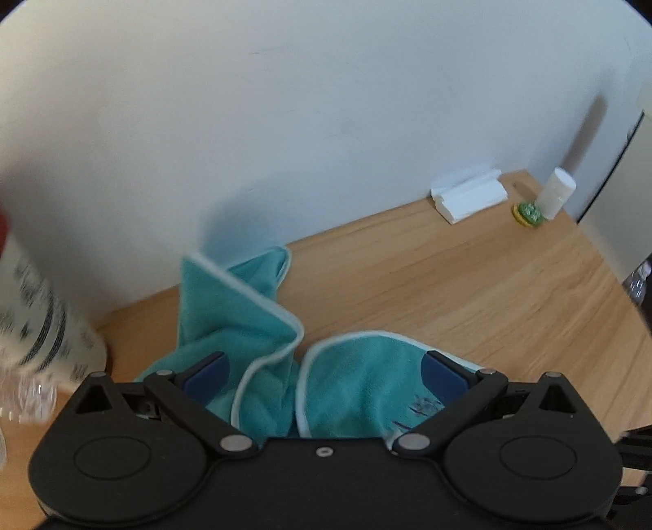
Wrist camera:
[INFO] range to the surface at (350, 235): 315mm
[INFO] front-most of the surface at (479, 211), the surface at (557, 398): the surface at (557, 398)
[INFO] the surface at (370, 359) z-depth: 235mm
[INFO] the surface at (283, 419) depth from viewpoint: 194mm
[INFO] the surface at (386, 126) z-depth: 253mm
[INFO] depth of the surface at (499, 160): 383mm
